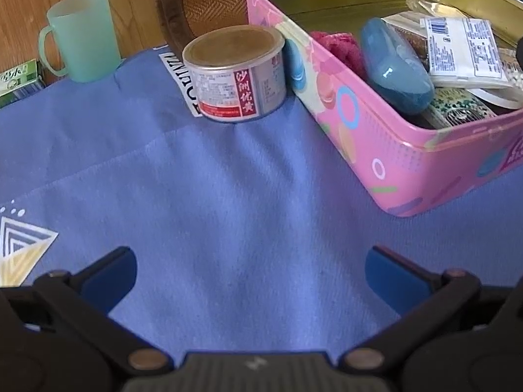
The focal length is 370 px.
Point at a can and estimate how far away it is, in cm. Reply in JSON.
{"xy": [235, 65], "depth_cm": 26.5}
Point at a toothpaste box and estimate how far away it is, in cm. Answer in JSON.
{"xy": [21, 80], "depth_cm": 40.0}
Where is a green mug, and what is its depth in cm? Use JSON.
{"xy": [79, 20], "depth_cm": 36.2}
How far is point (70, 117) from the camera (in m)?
0.345
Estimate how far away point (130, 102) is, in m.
0.346
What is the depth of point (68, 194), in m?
0.259
